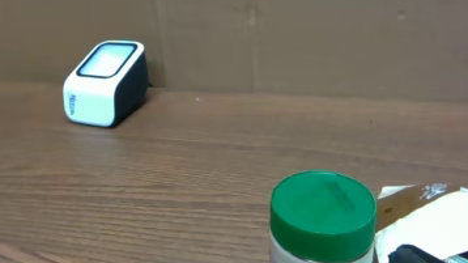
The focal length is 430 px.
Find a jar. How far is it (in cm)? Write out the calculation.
Location: (323, 204)
Edge pixels: (271, 248), (371, 248)
Span in the image = 371 − 271 = 100 px
True span ≈ 6.1 cm
Distance from the camera = focal length × true span ÷ span in the image = 430 × 6.1 ÷ 100 = 26.2 cm
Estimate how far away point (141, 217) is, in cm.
40.4
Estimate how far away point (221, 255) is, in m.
0.349
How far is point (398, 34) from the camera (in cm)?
54.2
